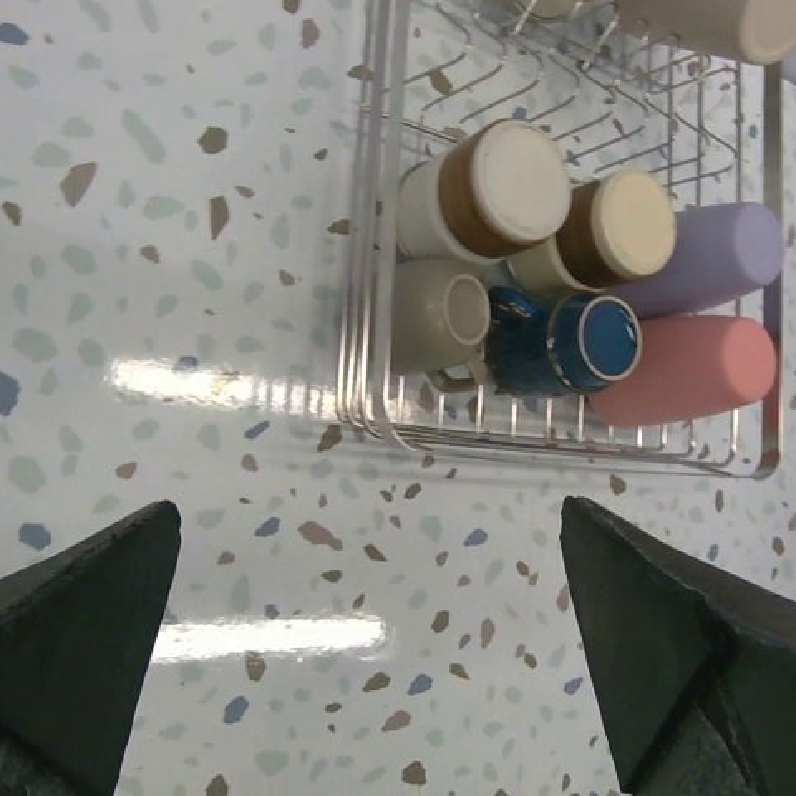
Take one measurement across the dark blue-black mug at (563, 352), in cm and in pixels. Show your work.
True span: about 5.9 cm
Endpoints: (560, 395), (567, 297)
Apparent span = sqrt((567 - 560)^2 + (395 - 297)^2) = 98 px
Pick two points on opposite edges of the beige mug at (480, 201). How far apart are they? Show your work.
True span: about 6.5 cm
Endpoints: (454, 148), (508, 256)
Apparent span = sqrt((508 - 454)^2 + (256 - 148)^2) = 121 px
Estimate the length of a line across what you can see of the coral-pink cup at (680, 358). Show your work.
True span: about 6.7 cm
Endpoints: (675, 316), (689, 418)
Apparent span = sqrt((689 - 675)^2 + (418 - 316)^2) = 103 px
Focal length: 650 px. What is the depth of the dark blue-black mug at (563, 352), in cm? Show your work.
Depth = focal length * true span / apparent span = 650 * 5.9 / 98 = 39.1 cm
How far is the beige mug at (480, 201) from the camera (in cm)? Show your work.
Depth = focal length * true span / apparent span = 650 * 6.5 / 121 = 34.9 cm
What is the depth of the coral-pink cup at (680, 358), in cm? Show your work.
Depth = focal length * true span / apparent span = 650 * 6.7 / 103 = 42.3 cm
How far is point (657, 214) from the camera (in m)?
0.39
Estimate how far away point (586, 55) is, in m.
0.53
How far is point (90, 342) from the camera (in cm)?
34.0
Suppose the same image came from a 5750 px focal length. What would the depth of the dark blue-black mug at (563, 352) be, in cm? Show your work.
Depth = focal length * true span / apparent span = 5750 * 5.9 / 98 = 346.2 cm
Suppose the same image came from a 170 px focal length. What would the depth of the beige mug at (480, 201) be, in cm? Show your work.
Depth = focal length * true span / apparent span = 170 * 6.5 / 121 = 9.1 cm
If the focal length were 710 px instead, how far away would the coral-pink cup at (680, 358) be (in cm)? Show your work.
Depth = focal length * true span / apparent span = 710 * 6.7 / 103 = 46.2 cm
